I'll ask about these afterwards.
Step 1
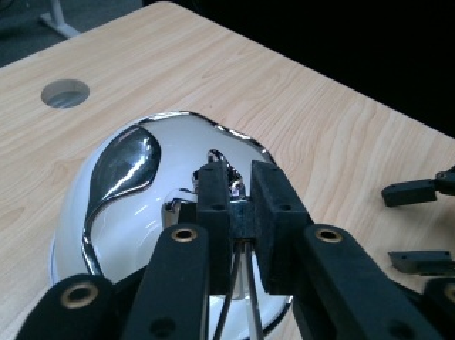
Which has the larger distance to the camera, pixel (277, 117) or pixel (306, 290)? pixel (277, 117)
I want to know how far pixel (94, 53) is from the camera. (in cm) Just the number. 37.3
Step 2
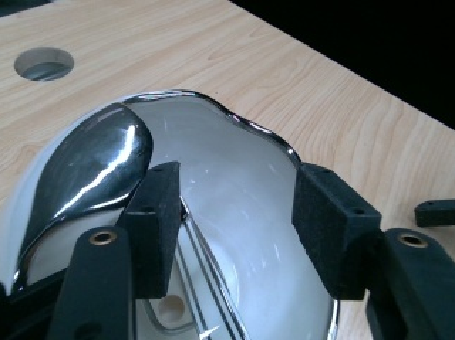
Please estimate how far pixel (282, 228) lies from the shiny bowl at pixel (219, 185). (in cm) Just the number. 3.8
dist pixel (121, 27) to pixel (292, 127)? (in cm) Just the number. 20.9
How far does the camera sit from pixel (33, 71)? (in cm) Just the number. 26.7
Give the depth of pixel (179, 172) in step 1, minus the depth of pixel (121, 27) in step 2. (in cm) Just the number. -18.0
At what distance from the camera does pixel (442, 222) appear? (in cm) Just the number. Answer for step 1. 29.3
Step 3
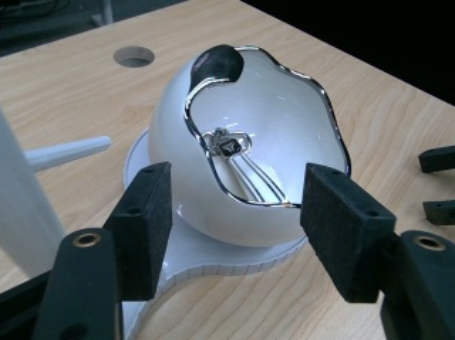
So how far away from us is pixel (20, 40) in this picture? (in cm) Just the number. 150.9
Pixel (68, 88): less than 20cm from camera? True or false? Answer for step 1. false
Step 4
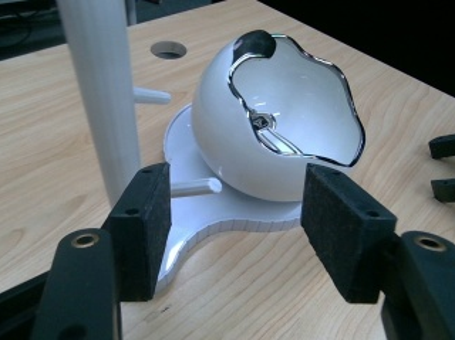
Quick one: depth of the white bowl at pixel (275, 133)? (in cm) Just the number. 25.7
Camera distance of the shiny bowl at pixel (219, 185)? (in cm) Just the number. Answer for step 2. 16.1
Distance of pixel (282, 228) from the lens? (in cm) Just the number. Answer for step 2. 15.2
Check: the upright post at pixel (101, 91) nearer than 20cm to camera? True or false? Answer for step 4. true
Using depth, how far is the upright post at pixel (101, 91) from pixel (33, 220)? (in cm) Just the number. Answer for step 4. 17.2
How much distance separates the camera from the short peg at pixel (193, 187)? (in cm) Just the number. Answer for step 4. 13.6
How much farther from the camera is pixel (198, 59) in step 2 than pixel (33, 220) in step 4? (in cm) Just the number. 9.1
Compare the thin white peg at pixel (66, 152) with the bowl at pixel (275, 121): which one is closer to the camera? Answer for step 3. thin white peg
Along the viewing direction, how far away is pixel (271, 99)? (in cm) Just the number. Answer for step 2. 30.4
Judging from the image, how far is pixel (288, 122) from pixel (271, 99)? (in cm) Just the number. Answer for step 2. 3.1
